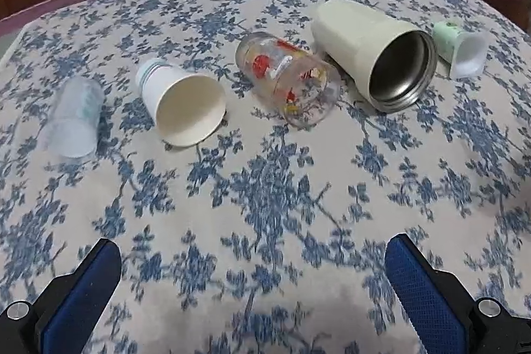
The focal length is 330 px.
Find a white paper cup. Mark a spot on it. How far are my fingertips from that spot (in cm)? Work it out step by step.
Where the fingertips would meet: pixel (253, 232), depth ≈ 13.1 cm
White paper cup: pixel (184, 103), depth ≈ 28.6 cm
Ahead = object depth − fingertip depth = 28.6 − 13.1 = 15.5 cm
Right of the fingertips ≈ -6.1 cm
Down from the fingertips ≈ -7.3 cm
Straight-line distance = √(ahead² + right² + down²) = √(15.5² + (-6.1)² + (-7.3)²) = 18.2 cm
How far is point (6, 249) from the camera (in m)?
0.238
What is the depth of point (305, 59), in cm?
28.5
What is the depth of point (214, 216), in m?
0.257
